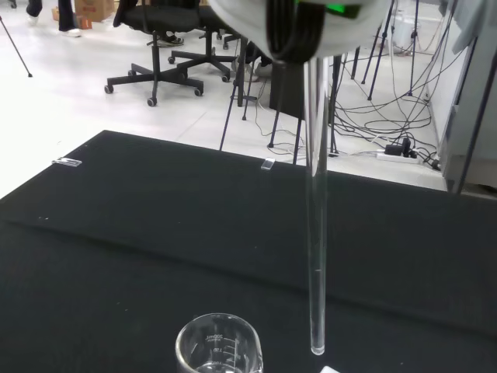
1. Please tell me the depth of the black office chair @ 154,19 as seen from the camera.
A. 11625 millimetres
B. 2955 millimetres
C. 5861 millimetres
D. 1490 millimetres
B.
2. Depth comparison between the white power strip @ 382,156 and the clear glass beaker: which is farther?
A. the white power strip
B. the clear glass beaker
A.
